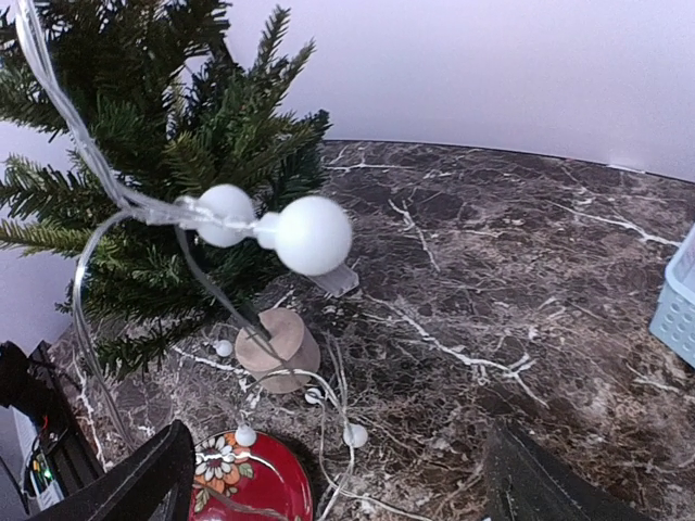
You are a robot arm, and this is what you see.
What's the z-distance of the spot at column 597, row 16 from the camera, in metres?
0.333 metres.

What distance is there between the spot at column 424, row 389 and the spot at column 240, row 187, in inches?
9.3 inches.

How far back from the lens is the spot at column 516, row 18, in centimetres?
40.8 centimetres.

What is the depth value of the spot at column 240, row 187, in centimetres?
21.5 centimetres.

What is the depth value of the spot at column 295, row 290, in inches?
18.4 inches.

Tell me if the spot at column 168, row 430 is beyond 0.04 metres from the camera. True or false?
True.

